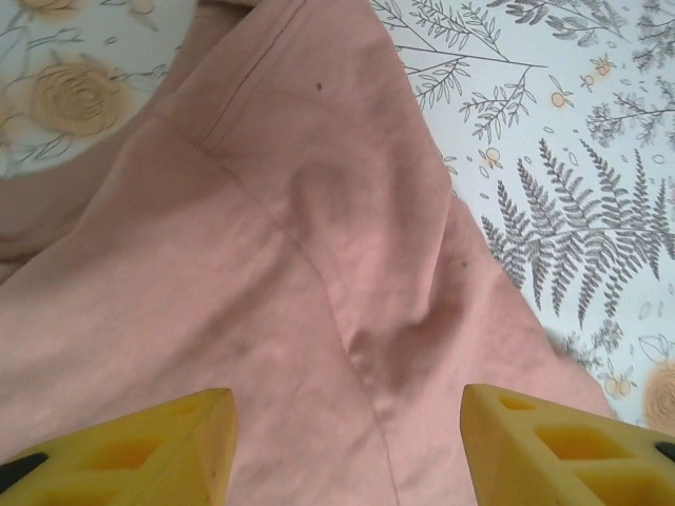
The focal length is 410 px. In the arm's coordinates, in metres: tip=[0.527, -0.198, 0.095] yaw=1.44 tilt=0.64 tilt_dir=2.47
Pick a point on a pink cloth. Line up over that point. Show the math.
Pink cloth: pixel (275, 247)
Where the gripper would land: (280, 355)
Offset right in the picture ≈ -0.003 m
Offset up in the picture ≈ 0.043 m
Picture right, in the arm's axes = (cos(yaw), sin(yaw)) = (cos(1.44), sin(1.44)) = (0.130, 0.991)
Picture up, in the arm's axes = (-sin(yaw), cos(yaw)) = (-0.991, 0.130)
Move = offset right × picture right + offset up × picture up = -0.003 × (0.130, 0.991) + 0.043 × (-0.991, 0.130) = (-0.043, 0.003) m
Target = tip + move = (0.527, -0.198) + (-0.043, 0.003) = (0.484, -0.195) m
Length of the move = √((-0.043)² + 0.003²) = 0.043 m
Lined up before moving (within 0.02 m)? 0.043 ≥ 0.02, so no
